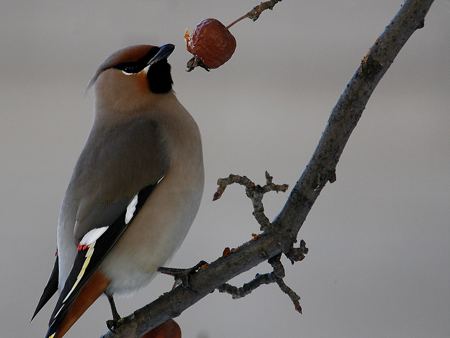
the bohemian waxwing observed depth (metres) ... 0.452
